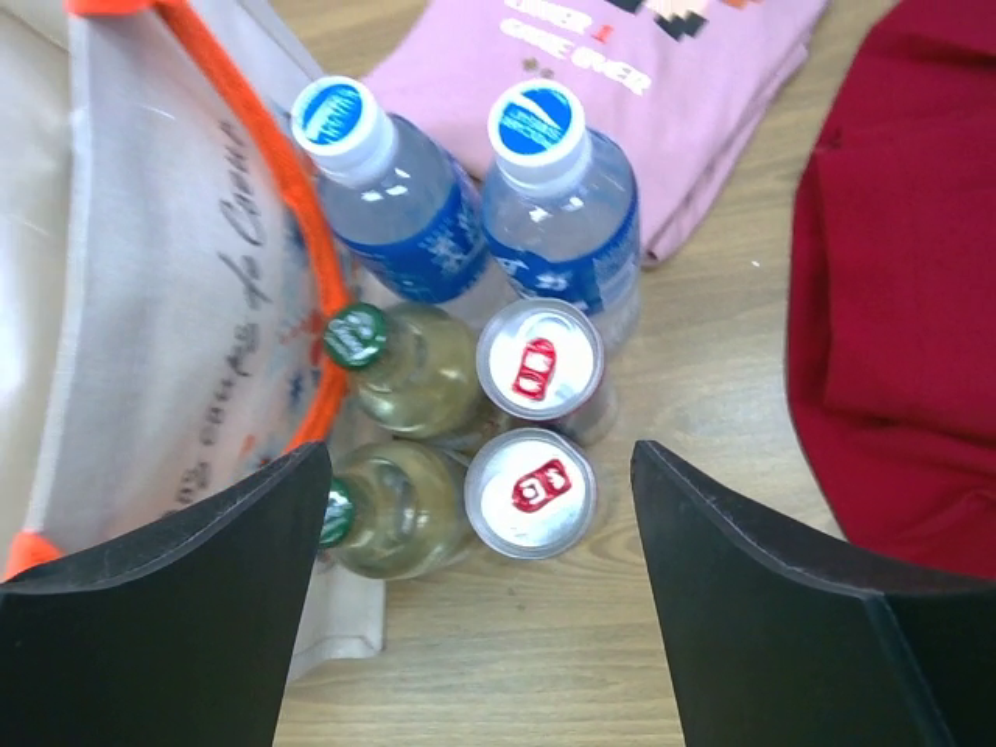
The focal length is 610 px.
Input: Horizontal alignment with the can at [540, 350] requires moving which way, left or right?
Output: Right.
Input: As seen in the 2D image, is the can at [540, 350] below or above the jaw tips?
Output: Above.
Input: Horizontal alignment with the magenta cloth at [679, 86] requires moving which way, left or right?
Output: Right.
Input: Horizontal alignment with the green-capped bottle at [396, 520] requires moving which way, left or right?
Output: Left.
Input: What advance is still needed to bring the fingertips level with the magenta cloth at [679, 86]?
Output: 12.0in.
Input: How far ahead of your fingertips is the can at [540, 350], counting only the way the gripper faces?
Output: 3.5in.
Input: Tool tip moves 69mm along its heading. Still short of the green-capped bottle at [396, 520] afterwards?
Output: No.
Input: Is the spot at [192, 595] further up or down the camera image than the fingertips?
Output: Down.
